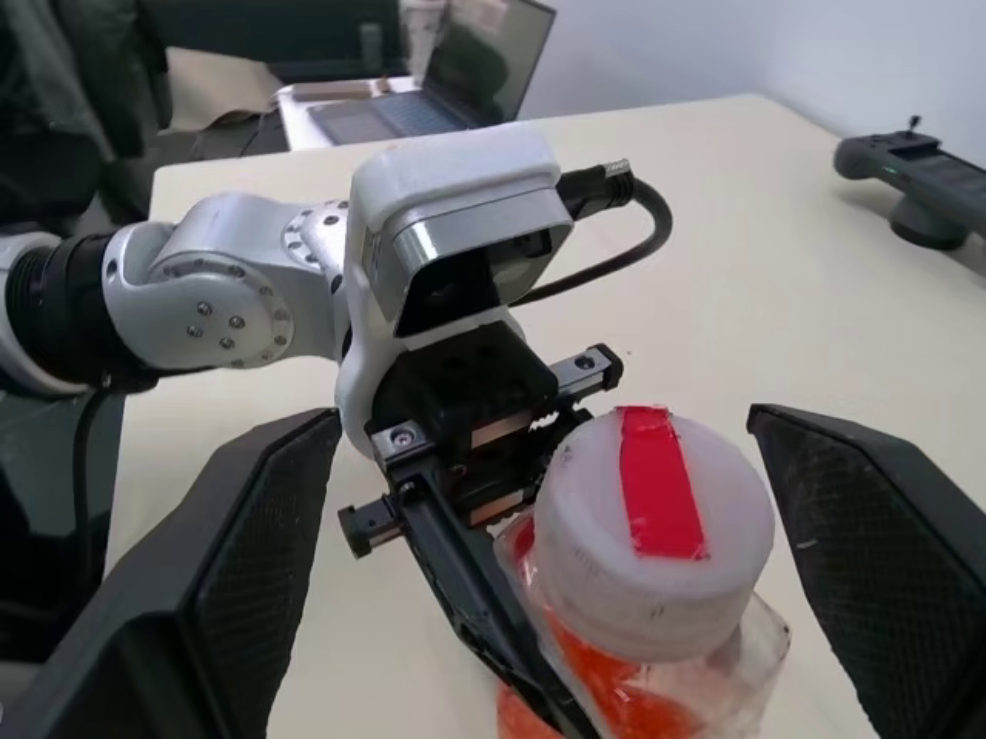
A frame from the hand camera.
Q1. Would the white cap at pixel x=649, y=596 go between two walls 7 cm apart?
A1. Yes.

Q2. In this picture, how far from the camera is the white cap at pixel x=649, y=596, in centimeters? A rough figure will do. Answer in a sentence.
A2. The white cap at pixel x=649, y=596 lies at roughly 9 cm from the camera.

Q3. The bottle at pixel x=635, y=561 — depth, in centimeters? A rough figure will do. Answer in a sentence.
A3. Along the camera's viewing axis, the bottle at pixel x=635, y=561 is 9 cm out.

